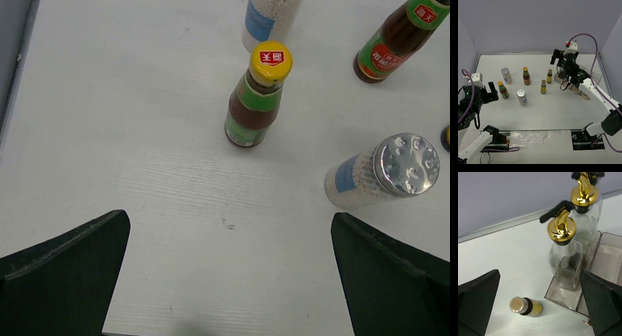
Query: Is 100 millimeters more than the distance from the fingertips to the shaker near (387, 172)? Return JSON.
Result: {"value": false}
